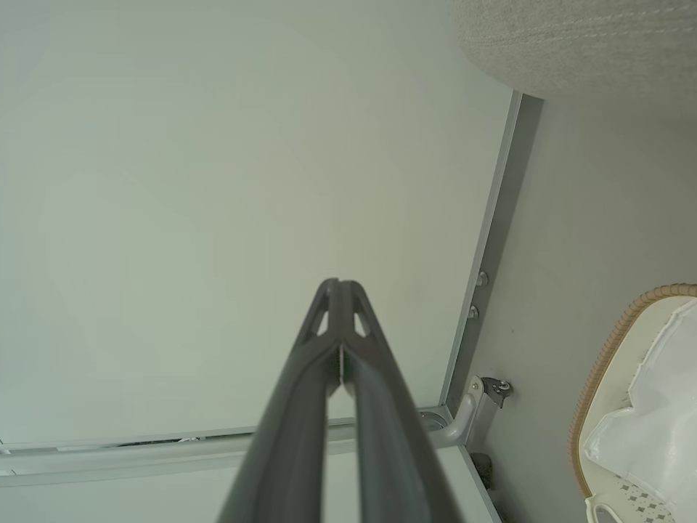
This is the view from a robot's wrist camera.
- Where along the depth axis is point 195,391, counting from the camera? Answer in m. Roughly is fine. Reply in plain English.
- The range from the camera to point 195,391 is 0.81 meters.
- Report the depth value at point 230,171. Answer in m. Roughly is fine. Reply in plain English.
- Point 230,171 lies at roughly 0.61 meters from the camera.
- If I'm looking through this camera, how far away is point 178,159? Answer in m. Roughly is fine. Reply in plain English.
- Point 178,159 is at a depth of 0.59 meters.
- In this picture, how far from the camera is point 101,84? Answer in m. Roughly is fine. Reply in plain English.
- In camera coordinates, point 101,84 has a depth of 0.53 meters.
